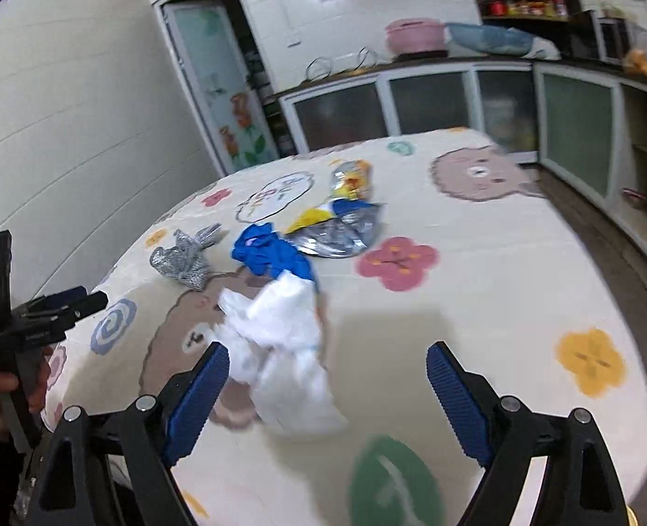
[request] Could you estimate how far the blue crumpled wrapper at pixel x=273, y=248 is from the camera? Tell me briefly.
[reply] In camera coordinates, the blue crumpled wrapper at pixel x=273, y=248 has a depth of 30.6cm.
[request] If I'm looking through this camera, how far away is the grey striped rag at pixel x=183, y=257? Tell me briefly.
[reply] Measured from the camera, the grey striped rag at pixel x=183, y=257 is 35.7cm away.
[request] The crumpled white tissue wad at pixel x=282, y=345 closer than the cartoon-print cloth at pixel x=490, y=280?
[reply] Yes
